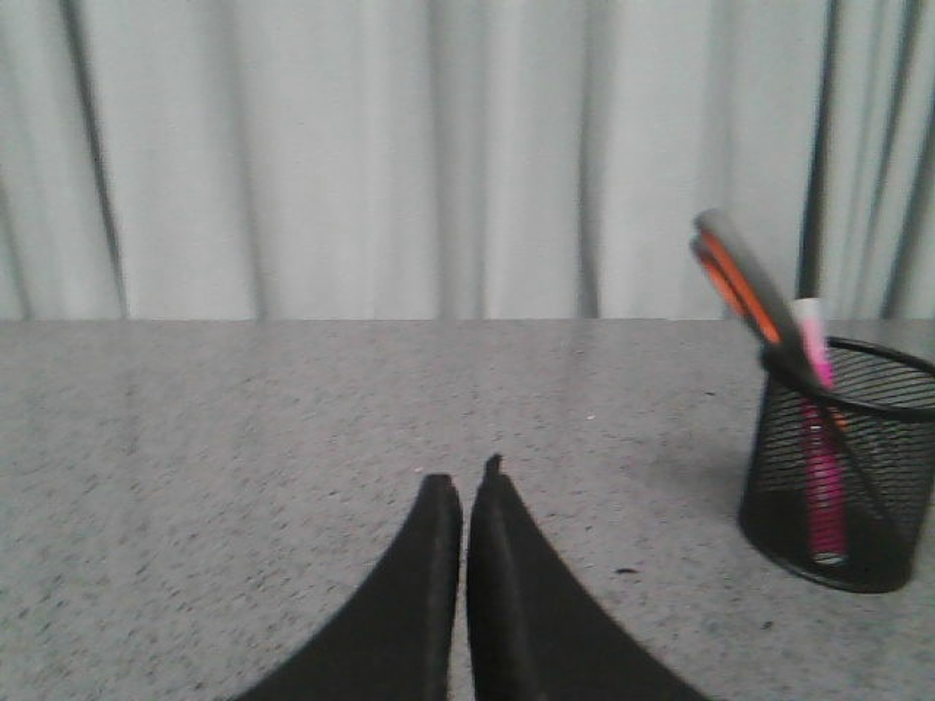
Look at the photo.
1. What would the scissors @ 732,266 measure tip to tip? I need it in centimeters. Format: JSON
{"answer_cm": 9.0}
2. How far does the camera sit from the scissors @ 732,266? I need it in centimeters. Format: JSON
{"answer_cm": 31.0}
